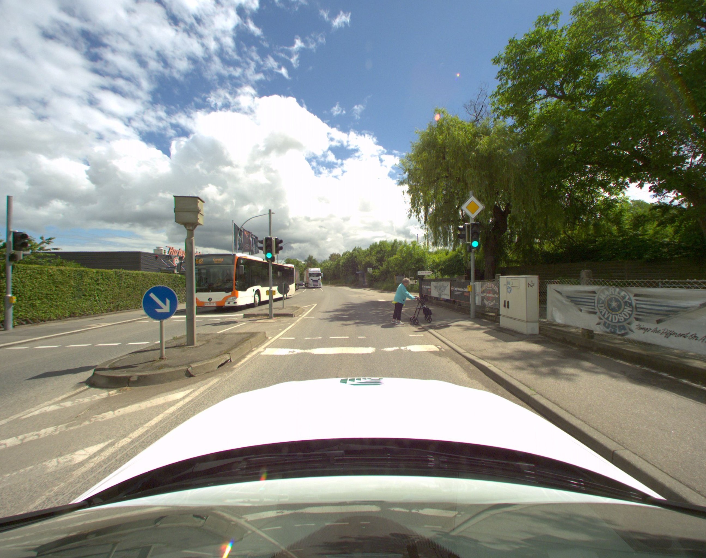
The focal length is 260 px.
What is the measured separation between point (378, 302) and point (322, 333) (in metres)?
9.73

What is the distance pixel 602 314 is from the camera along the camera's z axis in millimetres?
4592

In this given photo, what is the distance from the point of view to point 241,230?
29416mm

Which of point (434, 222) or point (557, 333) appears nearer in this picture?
point (557, 333)

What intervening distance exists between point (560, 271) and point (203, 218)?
62.6 ft

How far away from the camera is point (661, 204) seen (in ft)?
42.5

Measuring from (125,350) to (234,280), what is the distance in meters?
7.39

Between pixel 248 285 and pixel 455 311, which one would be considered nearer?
pixel 455 311

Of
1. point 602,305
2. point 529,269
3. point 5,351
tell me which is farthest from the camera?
point 529,269

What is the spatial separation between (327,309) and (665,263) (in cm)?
1571

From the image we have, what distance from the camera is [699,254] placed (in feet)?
35.8

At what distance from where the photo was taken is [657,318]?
148 inches

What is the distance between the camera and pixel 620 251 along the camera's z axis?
13.5 metres

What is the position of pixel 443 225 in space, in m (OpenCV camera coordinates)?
(6.40, -3.82, 19.71)

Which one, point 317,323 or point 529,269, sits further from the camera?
point 529,269

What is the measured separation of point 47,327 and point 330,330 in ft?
32.7

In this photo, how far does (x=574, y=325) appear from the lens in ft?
17.0

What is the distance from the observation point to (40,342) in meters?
7.16

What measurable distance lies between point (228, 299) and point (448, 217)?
1447cm

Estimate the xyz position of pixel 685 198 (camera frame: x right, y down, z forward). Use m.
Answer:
(13.55, -3.22, 10.91)

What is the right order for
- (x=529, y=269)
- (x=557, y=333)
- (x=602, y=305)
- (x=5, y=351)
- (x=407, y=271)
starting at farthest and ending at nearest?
(x=407, y=271)
(x=529, y=269)
(x=5, y=351)
(x=557, y=333)
(x=602, y=305)

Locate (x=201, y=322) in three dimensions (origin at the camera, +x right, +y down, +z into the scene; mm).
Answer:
(-5890, 1678, 9975)

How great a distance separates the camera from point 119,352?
5.90 meters
